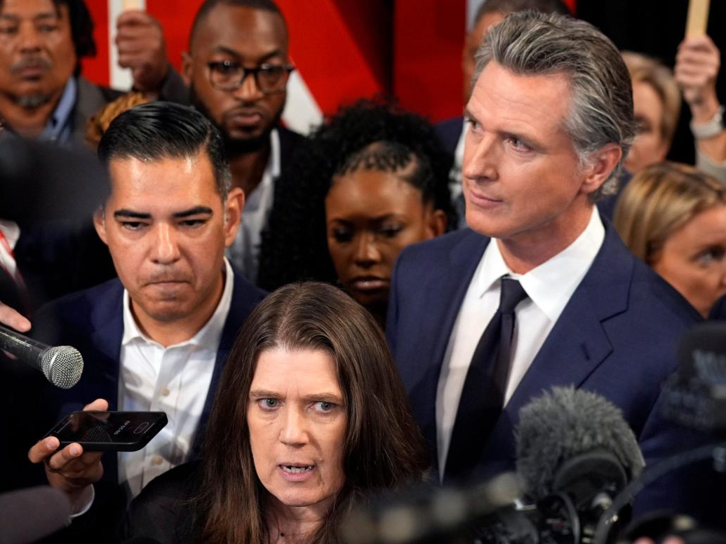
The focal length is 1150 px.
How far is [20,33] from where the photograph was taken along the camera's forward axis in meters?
3.78

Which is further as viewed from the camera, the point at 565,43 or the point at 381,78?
the point at 381,78

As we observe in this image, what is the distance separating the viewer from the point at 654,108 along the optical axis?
431 centimetres

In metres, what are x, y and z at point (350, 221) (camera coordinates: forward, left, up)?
(3.34, 0.04, 0.15)

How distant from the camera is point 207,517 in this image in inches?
90.3

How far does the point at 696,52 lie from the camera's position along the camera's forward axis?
3.95 meters

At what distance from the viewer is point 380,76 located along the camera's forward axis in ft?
16.6

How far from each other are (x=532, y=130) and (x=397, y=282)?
0.61m

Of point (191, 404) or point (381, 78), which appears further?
point (381, 78)

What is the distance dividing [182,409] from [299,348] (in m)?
0.46

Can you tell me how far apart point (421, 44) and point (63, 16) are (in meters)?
1.62

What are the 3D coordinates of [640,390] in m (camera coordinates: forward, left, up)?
(2.38, -0.57, -0.25)

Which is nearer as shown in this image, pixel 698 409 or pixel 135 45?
pixel 698 409

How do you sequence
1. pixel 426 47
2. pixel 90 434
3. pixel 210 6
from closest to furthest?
pixel 90 434
pixel 210 6
pixel 426 47

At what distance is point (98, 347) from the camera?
2625mm

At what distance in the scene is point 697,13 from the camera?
11.3ft

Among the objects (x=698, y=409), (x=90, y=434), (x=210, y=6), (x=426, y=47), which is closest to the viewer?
(x=698, y=409)

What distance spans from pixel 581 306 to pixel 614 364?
16cm

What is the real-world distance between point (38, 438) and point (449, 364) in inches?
37.1

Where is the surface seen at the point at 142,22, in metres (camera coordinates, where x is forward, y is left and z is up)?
(4.18, 0.81, 0.91)

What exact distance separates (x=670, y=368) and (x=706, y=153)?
2.05m

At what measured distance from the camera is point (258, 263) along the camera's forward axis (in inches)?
146

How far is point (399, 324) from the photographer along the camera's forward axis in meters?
2.82
